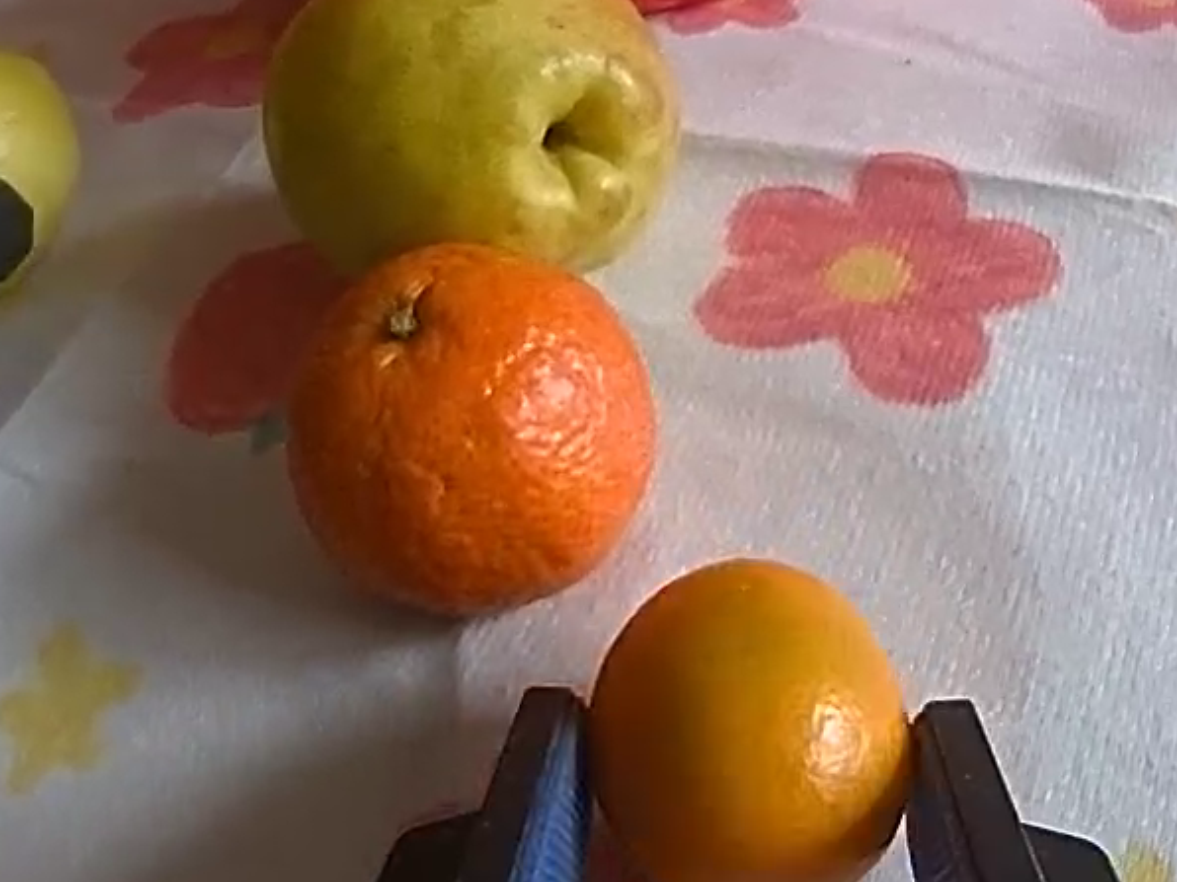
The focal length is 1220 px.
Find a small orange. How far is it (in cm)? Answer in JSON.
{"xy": [753, 736], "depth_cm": 10.7}
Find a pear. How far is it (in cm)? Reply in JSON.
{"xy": [463, 101], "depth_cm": 14.9}
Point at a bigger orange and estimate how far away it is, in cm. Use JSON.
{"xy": [472, 427], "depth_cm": 13.0}
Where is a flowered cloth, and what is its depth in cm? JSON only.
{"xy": [1174, 328], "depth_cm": 17.8}
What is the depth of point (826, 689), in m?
0.109
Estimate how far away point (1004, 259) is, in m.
0.191
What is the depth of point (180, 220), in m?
0.224
